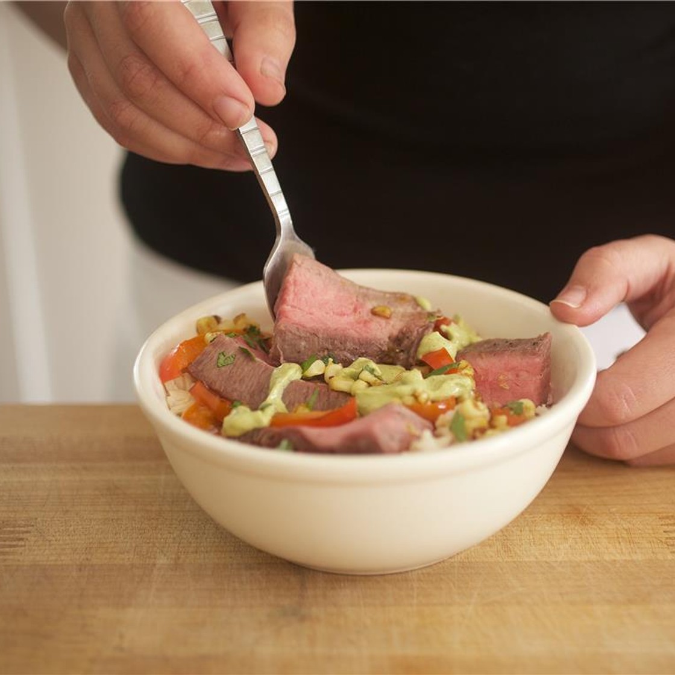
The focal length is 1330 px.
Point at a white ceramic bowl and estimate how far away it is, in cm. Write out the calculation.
Pixel: (374, 486)
Edges: (181, 480), (574, 419)
Size in pixels = √((574 - 181)² + (480 - 419)²) = 398 px
Real size ≈ 14.1 cm
Distance from the camera = focal length · real size / size in pixels = 1330 · 14.1 / 398 = 47.1 cm
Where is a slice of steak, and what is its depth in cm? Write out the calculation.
Pixel: (349, 434)
Edges: (237, 439), (431, 427)
Size in pixels = √((431 - 237)² + (439 - 427)²) = 194 px
Real size ≈ 6.7 cm
Distance from the camera = focal length · real size / size in pixels = 1330 · 6.7 / 194 = 45.9 cm
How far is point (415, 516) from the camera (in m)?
0.463
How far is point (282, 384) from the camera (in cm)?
50.5
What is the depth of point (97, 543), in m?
0.519
